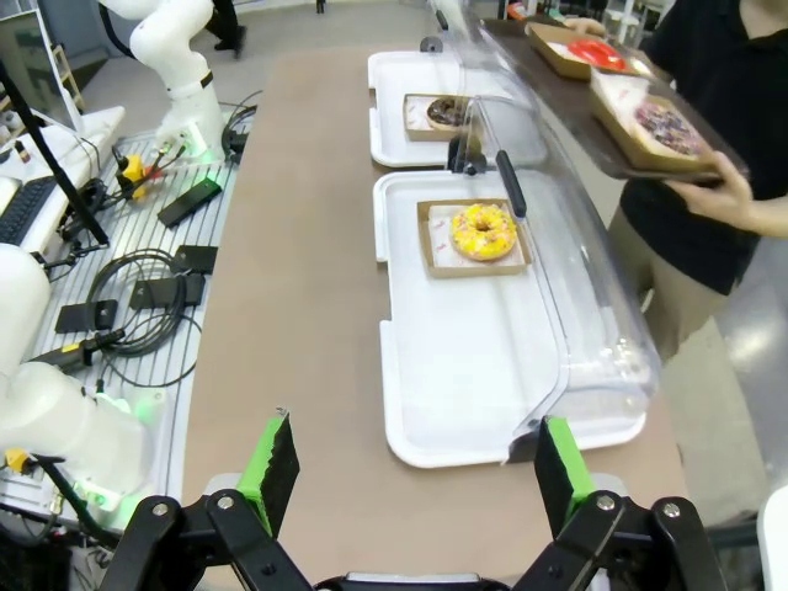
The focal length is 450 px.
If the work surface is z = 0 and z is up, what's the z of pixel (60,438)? around 5.6 cm
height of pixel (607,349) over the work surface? around 17.4 cm
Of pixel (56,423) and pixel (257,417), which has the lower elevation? pixel (257,417)
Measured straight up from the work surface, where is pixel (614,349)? around 17.3 cm
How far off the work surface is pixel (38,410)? around 10.3 cm
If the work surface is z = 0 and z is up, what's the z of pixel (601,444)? around 2.0 cm
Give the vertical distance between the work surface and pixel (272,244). around 0.0 cm
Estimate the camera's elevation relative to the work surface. around 48.2 cm
